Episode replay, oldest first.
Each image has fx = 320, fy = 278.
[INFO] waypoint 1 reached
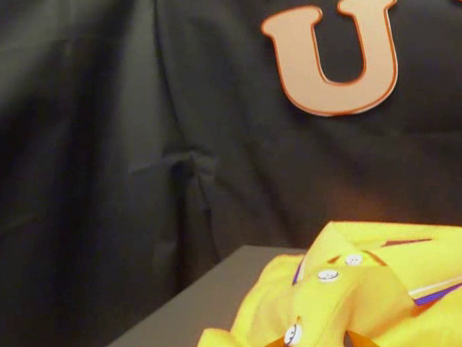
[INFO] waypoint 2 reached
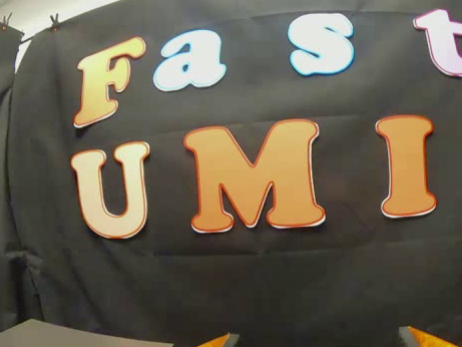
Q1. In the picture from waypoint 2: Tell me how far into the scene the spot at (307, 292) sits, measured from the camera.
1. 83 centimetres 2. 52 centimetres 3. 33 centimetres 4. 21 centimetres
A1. 1

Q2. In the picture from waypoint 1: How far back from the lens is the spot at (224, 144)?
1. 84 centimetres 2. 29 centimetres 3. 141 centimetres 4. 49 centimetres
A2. 1

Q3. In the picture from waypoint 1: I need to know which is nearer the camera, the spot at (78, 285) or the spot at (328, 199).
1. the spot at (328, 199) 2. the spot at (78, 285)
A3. 2

